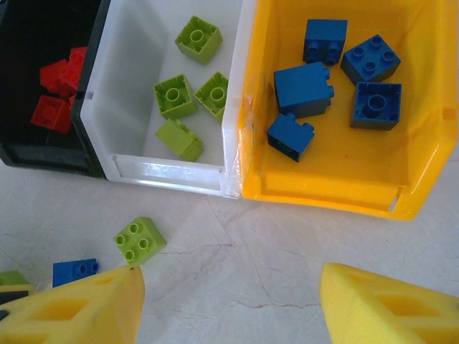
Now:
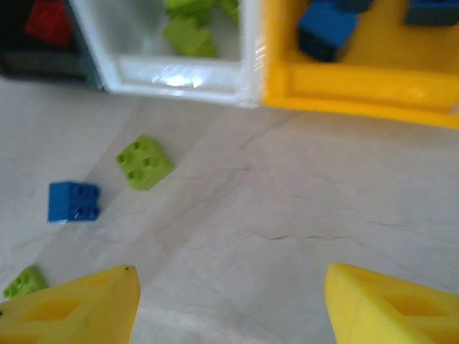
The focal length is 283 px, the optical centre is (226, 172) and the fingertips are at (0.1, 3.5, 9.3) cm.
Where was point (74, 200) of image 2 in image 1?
[76, 277]
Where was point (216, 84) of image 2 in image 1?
[203, 181]
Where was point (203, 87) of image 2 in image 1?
[192, 182]
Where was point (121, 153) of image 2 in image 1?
[119, 234]
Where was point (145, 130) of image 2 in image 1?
[139, 211]
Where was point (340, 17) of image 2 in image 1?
[301, 131]
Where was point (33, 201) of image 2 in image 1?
[34, 272]
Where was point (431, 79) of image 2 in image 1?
[372, 187]
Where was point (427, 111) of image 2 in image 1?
[373, 208]
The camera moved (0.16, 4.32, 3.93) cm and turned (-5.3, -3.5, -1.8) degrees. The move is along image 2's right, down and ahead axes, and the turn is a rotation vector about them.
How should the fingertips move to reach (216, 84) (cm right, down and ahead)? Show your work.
Same point in image 1: (203, 181)
Lens distortion: small
Without the rotation = (203, 181) rotated by (5.3, 3.5, 1.8) degrees = (220, 154)
Parallax in y = 154 - 84 = 70 px
Pixels from centre = 154 - 172 = -18 px
Depth = (focal length * move down - pixels from centre * move ahead) / parallax = (283 * 4.32 - (-18) * 3.93) / 70 = (1222.56 - (-70.74)) / 70 = 1293.3 / 70 = 18.5 cm
Right of the camera = (x - centre x) * depth / focal length = (216 - 226) * 18.5 / 283 = -0.7 cm
Down from the camera = (y - centre y) * depth / focal length = (84 - 172) * 18.5 / 283 = -5.8 cm
Offset = (right, down, depth) - fingertips = (-0.7, -5.8, 18.5) - (0.1, 3.5, 9.3) = (-0.8, -9.3, 9.2) cm
Would the fingertips close on that exact spot? no
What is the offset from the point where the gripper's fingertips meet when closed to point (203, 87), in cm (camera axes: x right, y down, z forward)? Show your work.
Same point in image 1: (192, 182)
Lens distortion: small
Without the rotation = (192, 182) rotated by (5.3, 3.5, 1.8) degrees = (210, 155)
Parallax in y = 155 - 87 = 68 px
Pixels from centre = 155 - 172 = -17 px
Depth = (focal length * move down - pixels from centre * move ahead) / parallax = (283 * 4.32 - (-17) * 3.93) / 68 = (1222.56 - (-66.81)) / 68 = 1289.37 / 68 = 19.0 cm
Right of the camera = (x - centre x) * depth / focal length = (203 - 226) * 19.0 / 283 = -1.5 cm
Down from the camera = (y - centre y) * depth / focal length = (87 - 172) * 19.0 / 283 = -5.7 cm
Offset = (right, down, depth) - fingertips = (-1.5, -5.7, 19.0) - (0.1, 3.5, 9.3) = (-1.6, -9.2, 9.7) cm
Would the fingertips close on that exact spot? no
